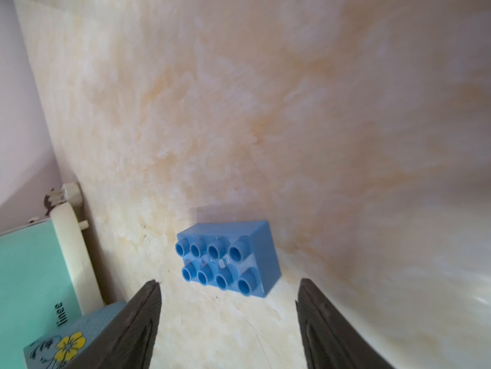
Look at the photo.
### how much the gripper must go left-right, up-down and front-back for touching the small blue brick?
right: 1 mm, up: 9 mm, forward: 15 mm

